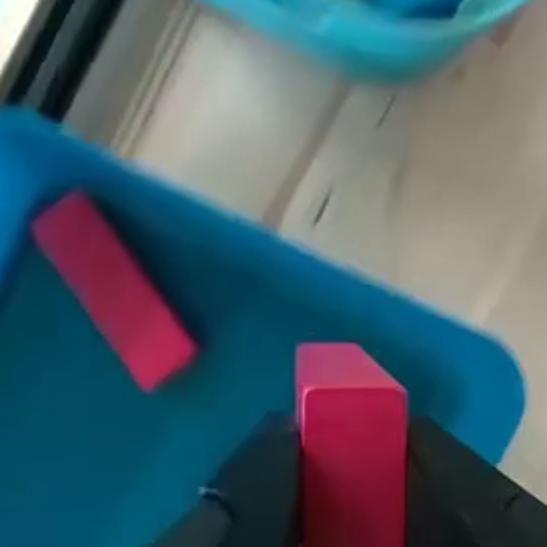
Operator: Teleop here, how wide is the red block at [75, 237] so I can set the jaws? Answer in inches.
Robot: 1.0
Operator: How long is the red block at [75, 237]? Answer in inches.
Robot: 3.0
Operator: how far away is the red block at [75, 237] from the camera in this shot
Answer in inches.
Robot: 9.3
